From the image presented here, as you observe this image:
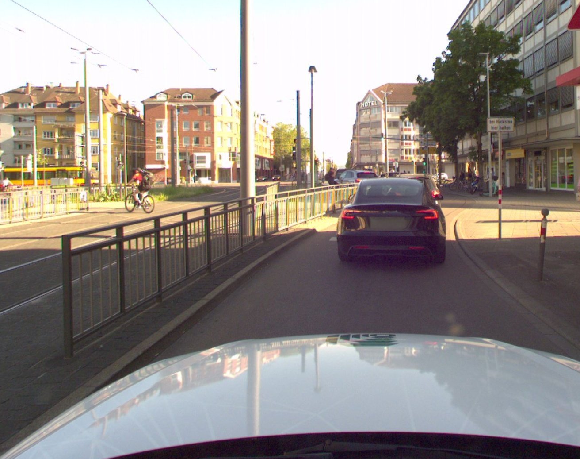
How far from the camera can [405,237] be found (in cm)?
652

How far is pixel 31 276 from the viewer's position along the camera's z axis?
6969mm

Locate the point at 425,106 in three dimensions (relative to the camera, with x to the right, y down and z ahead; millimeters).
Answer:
(11182, -9843, 32665)

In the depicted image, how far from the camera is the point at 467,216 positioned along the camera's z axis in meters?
13.4

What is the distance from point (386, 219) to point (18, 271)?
5678 millimetres

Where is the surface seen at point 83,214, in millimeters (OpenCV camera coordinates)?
(-7434, -669, 17405)

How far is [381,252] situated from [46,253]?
631 centimetres

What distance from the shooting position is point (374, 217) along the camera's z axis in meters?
6.71

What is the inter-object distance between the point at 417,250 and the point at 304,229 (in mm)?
4472

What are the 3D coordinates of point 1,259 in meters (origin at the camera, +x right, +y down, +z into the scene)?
(-4.88, 0.43, 8.47)

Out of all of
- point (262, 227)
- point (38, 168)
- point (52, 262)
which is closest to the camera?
point (52, 262)

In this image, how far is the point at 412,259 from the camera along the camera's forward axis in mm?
6707

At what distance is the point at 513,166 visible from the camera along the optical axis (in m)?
33.1

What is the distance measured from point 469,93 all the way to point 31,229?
24980mm

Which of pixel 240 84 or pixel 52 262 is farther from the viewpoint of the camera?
pixel 240 84

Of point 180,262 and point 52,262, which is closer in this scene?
point 180,262

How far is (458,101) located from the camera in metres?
25.8

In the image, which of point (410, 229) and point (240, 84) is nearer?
point (410, 229)

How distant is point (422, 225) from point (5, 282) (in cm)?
593

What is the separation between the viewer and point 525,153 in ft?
97.7

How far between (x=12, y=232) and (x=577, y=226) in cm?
1474

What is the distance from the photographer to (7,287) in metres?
6.36

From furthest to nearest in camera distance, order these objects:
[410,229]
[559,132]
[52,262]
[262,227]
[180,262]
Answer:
1. [559,132]
2. [262,227]
3. [52,262]
4. [410,229]
5. [180,262]
